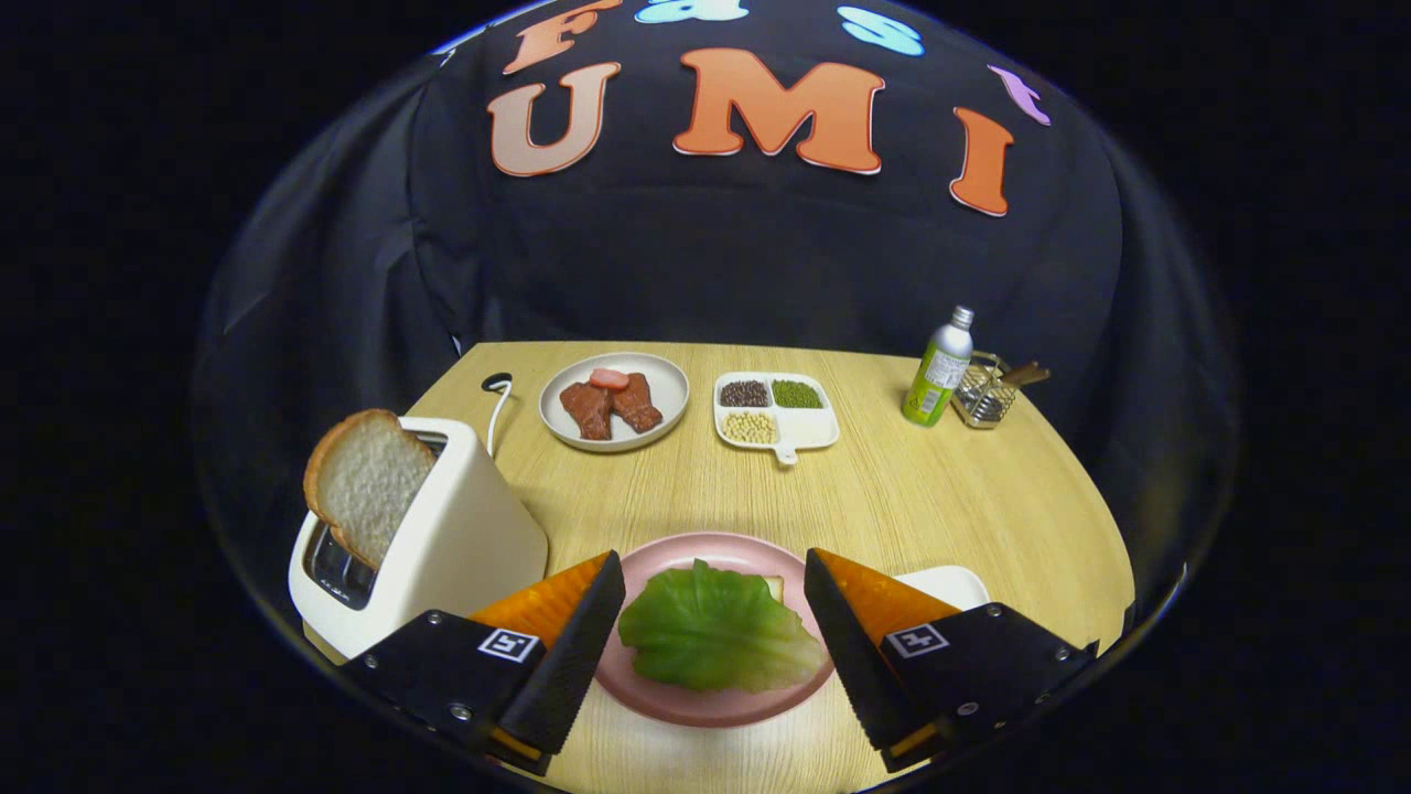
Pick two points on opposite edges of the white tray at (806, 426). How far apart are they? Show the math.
Actual size ≈ 16.4 cm
Edge pixels: (714, 418), (836, 418)
Apparent size = 836 - 714 = 122 px
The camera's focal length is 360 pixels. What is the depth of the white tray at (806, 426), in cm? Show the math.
Distance = focal length * actual size / apparent size = 360 * 16.4 / 122 = 48.4 cm
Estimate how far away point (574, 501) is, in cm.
34.8
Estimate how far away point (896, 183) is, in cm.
47.6
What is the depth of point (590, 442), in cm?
38.6
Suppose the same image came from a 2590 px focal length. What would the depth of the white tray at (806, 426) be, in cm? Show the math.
Distance = focal length * actual size / apparent size = 2590 * 16.4 / 122 = 348.2 cm
